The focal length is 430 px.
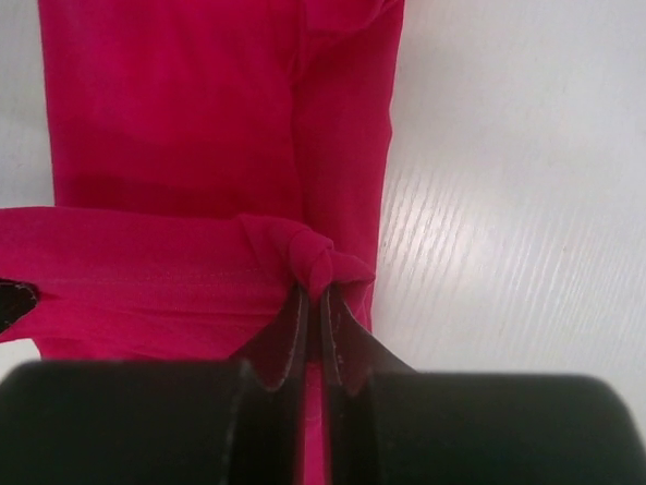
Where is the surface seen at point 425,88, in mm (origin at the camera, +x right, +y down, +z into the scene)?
(50, -75, 209)

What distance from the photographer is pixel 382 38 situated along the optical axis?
198 mm

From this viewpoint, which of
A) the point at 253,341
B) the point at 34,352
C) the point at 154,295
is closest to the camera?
the point at 253,341

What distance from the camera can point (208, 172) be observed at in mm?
220

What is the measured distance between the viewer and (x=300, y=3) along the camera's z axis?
198 mm

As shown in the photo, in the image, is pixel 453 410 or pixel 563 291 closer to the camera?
pixel 453 410

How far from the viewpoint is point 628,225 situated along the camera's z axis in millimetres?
216

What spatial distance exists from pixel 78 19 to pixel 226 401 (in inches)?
9.54

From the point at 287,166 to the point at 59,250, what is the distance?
0.107 metres

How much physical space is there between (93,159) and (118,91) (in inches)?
1.50

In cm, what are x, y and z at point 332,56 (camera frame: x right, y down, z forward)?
(0.5, -8.8, 20.1)

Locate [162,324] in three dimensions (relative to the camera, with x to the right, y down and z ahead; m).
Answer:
(-0.071, 0.036, 0.189)

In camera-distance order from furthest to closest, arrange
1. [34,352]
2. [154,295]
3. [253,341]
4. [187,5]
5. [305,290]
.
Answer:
[34,352] > [187,5] > [154,295] > [305,290] > [253,341]

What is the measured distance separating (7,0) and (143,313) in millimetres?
172

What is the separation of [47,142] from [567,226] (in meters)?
0.273

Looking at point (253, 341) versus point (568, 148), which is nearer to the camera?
point (253, 341)

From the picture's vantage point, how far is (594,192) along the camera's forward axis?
21.4 centimetres

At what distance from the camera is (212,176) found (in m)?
0.220

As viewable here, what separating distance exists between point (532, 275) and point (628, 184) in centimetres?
6.5

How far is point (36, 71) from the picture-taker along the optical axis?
214 mm

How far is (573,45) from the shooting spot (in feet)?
0.674

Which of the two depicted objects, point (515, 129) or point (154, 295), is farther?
point (515, 129)

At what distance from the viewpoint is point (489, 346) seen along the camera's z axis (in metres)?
0.228
